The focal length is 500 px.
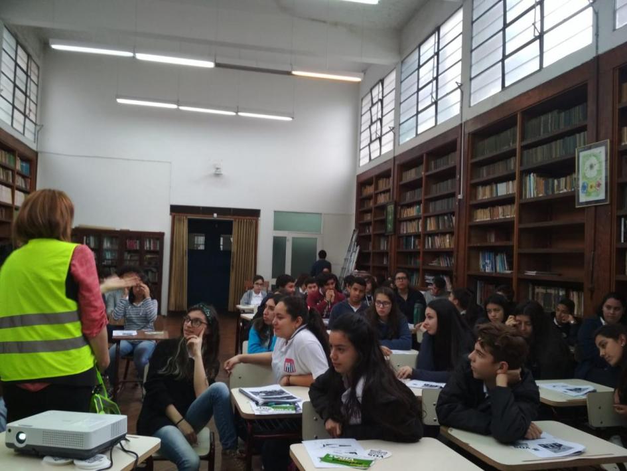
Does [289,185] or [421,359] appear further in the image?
[289,185]

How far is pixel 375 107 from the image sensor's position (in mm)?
11188

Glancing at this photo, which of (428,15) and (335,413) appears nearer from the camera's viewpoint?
(335,413)

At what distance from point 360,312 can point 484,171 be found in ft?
10.5

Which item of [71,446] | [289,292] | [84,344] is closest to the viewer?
[71,446]

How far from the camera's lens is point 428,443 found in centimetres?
201

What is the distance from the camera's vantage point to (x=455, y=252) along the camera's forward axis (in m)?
7.16

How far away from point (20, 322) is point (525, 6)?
6.45m

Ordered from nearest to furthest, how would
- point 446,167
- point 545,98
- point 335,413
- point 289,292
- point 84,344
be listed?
1. point 84,344
2. point 335,413
3. point 289,292
4. point 545,98
5. point 446,167

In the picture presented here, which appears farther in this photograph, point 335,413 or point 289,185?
point 289,185

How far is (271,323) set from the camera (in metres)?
3.64

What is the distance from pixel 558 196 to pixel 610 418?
10.3 ft

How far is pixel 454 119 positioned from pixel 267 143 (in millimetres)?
5504

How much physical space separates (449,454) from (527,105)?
16.2ft

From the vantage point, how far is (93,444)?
1539mm

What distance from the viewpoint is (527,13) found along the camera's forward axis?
19.7 ft

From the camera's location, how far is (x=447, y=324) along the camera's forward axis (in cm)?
340

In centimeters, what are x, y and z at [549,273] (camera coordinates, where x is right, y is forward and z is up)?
(267, 563, -43)

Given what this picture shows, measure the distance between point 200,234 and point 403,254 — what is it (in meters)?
5.11

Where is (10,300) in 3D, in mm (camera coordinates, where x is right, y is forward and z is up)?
(-1062, 1742, -228)

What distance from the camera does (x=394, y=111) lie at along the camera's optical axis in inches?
387

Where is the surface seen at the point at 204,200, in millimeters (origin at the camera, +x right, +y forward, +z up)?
(-2542, 11531, 801)

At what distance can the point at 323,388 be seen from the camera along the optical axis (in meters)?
2.29
